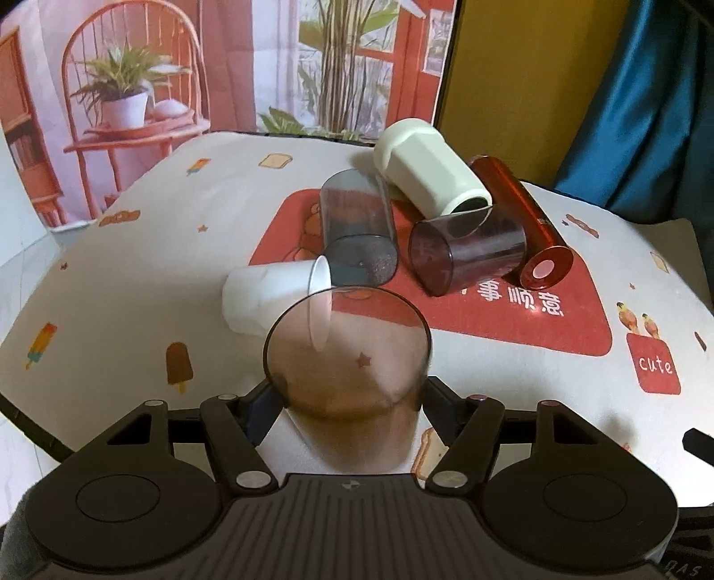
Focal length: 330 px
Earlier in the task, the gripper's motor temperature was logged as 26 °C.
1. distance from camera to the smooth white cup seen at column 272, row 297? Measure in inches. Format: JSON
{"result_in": 7.8}
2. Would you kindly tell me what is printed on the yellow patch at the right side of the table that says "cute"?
The "cute" patch is red, not yellow.
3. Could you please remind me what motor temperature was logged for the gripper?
The logged motor temperature was 26 °C.
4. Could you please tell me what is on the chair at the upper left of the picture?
It is a green plant in a white pot, shown as part of a printed scene.
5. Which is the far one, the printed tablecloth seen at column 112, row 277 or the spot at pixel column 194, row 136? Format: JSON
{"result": "spot at pixel column 194, row 136"}
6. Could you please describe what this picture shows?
A black gripper holds a translucent pinkish-brown cup over a table with a printed cover, where several other cups and cylindrical containers are gathered near a patterned curtain.
